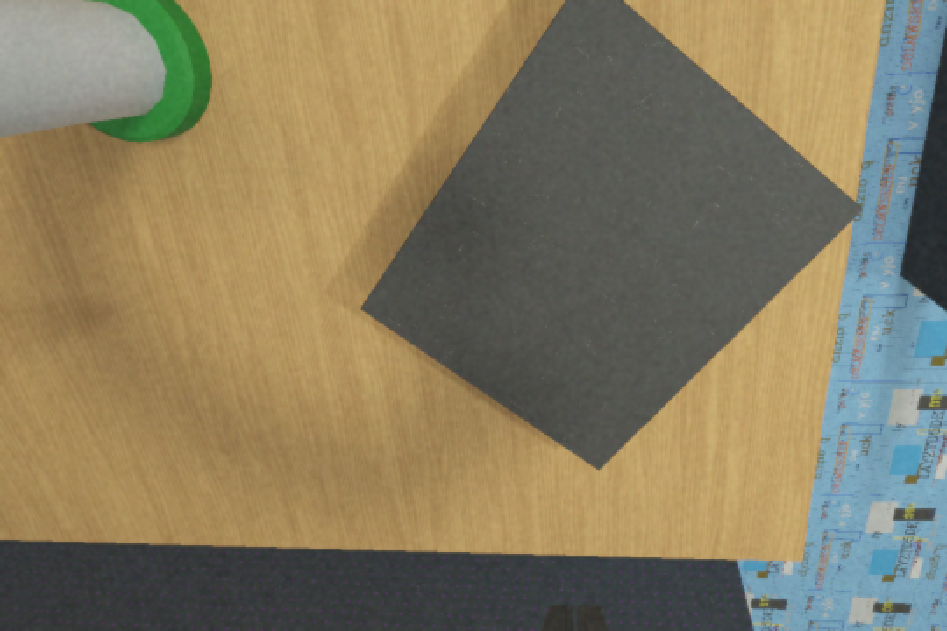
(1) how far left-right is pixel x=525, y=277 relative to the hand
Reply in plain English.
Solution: Best guess: 0.03 meters left.
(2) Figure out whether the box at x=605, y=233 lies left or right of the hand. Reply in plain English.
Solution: Right!
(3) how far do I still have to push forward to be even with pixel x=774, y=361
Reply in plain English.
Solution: 0.27 meters from the fingertips.
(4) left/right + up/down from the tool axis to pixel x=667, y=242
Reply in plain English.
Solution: 0.05 meters right and 0.02 meters up, roughly.
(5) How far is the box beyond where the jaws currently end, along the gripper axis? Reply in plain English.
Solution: 0.23 meters in the pointing direction.
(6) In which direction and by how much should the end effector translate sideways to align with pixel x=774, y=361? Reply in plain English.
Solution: Looks like 0.13 meters right.
